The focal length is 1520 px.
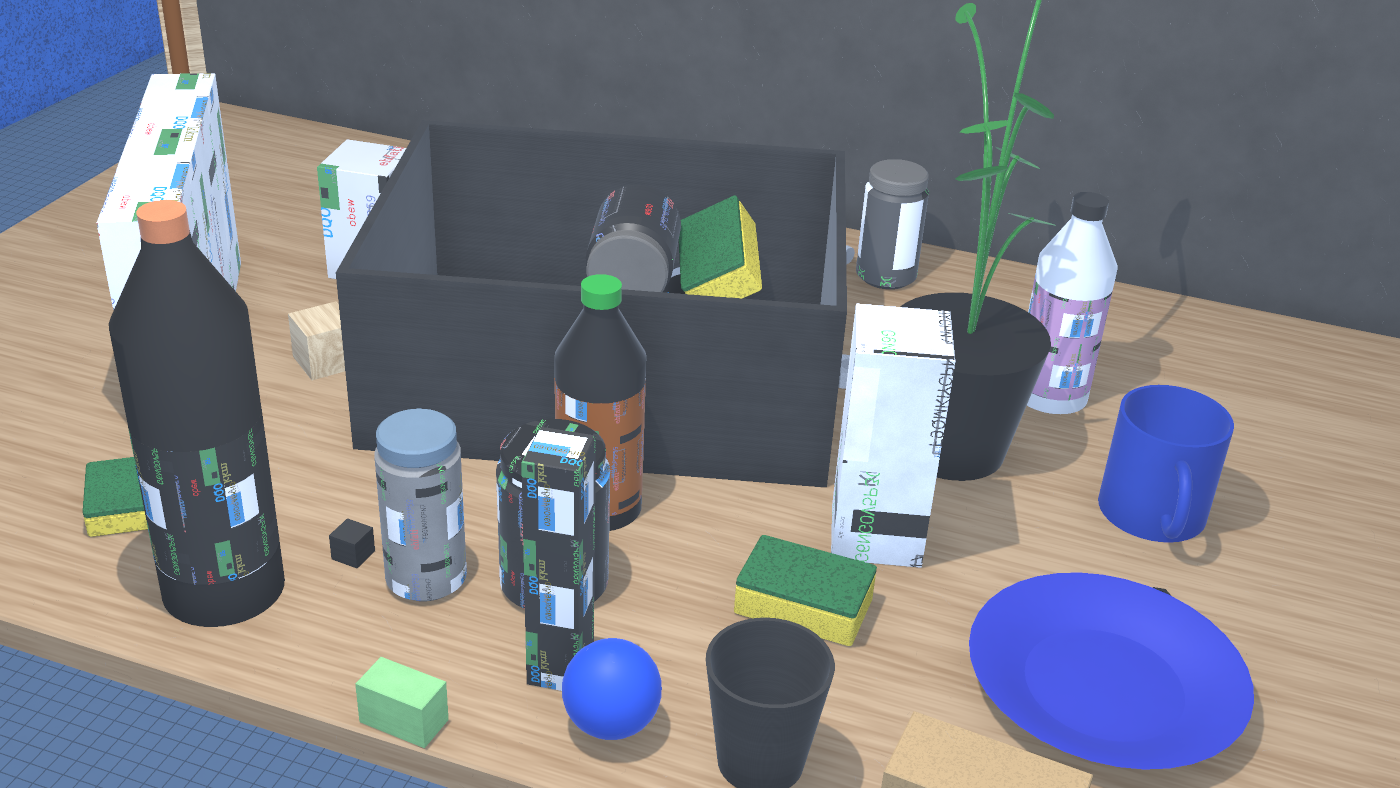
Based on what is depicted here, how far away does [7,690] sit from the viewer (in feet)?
7.45

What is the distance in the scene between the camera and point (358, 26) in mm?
1746

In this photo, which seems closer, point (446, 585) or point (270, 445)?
point (446, 585)

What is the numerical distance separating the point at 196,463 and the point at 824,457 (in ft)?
1.63

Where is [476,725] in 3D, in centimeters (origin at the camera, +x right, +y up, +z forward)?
(-15.1, -22.4, 102.5)

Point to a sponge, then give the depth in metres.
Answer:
(720, 252), 1.360 metres

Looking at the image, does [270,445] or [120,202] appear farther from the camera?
[270,445]

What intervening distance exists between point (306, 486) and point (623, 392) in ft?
0.95

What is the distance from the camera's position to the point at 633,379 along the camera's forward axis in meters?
1.14

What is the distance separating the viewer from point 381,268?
1.30m

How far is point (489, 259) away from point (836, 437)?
41.0 centimetres

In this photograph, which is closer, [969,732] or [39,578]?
[969,732]

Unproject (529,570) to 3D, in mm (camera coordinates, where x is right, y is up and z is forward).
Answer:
(-112, -116, 1001)

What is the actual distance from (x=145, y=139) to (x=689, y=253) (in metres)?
0.48

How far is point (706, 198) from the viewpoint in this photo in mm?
1452

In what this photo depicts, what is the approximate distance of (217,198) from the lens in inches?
55.17

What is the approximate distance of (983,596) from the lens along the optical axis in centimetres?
116.0

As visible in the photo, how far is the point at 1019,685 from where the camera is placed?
1071mm
